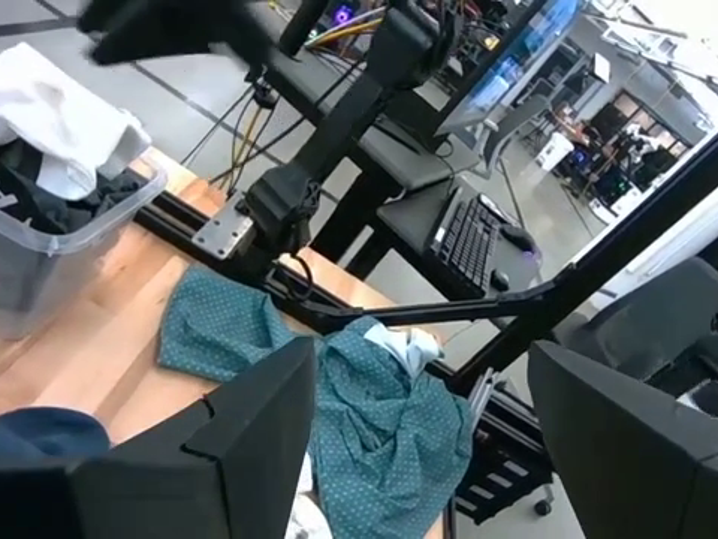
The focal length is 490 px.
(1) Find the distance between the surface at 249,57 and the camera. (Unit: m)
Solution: 0.309 m
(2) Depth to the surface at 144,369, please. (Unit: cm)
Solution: 51.5 cm
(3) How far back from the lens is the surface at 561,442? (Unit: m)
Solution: 0.089 m
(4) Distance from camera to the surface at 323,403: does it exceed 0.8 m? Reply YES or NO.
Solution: NO
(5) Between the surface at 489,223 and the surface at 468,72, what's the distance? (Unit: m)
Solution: 0.437 m
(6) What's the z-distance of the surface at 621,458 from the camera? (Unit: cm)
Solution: 7.0 cm
